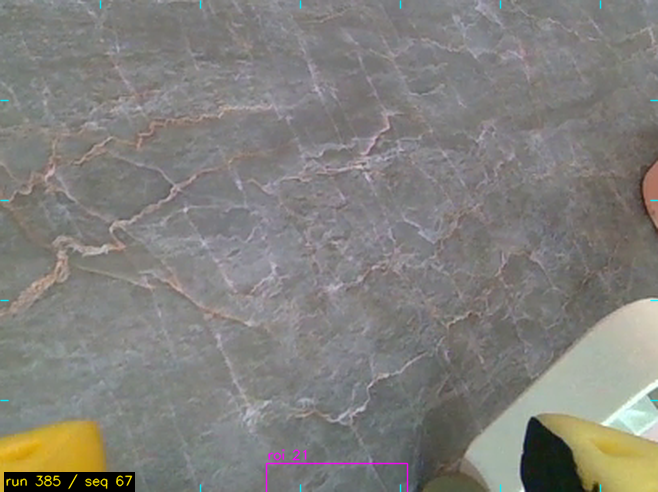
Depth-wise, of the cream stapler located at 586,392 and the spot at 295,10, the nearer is the cream stapler located at 586,392.
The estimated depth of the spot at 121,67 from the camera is 147 mm.
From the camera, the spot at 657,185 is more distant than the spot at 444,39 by 41 mm.
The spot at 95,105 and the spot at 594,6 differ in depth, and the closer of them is the spot at 95,105.
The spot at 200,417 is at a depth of 134 mm.
